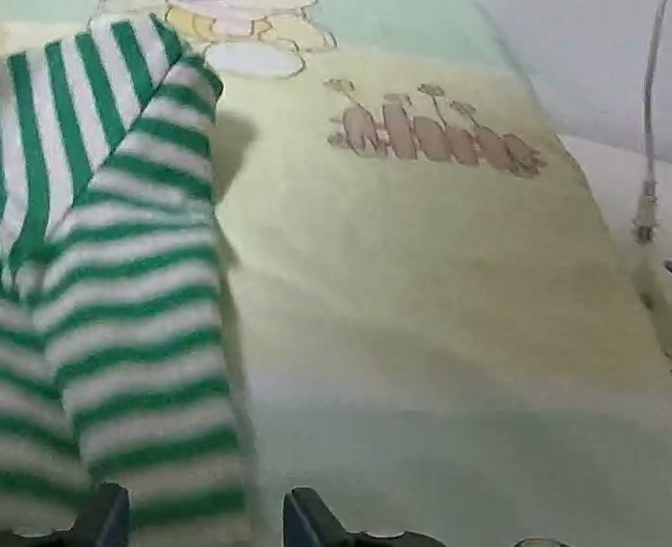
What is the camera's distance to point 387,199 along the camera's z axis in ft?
1.099

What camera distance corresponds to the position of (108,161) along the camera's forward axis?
26.7 cm

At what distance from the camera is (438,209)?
13.35 inches

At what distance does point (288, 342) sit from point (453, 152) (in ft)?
0.600

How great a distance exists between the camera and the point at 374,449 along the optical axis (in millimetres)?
220

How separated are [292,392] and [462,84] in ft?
0.991

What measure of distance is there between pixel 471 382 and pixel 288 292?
0.251ft

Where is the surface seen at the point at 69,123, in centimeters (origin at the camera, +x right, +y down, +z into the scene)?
(-10.8, -6.4, 27.4)

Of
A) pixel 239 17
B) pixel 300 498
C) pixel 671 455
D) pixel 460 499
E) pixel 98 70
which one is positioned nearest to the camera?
pixel 300 498

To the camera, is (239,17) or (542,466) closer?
(542,466)

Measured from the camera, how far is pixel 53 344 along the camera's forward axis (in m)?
0.217

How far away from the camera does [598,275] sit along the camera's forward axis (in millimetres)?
325

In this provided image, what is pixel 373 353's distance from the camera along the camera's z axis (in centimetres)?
25.4

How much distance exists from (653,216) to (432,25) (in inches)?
10.52

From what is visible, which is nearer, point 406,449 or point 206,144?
point 406,449

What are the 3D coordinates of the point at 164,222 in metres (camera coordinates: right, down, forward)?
(-0.064, -0.019, 0.260)

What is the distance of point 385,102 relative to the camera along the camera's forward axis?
0.418 meters

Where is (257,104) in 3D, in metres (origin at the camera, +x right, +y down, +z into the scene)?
(-0.042, -0.095, 0.389)

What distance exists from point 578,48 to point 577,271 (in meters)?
0.480

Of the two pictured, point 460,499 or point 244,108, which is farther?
point 244,108

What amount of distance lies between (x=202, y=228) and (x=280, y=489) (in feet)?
0.353

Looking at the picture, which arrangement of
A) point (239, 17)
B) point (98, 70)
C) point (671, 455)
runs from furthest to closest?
point (239, 17)
point (98, 70)
point (671, 455)

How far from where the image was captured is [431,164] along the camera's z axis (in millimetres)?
372
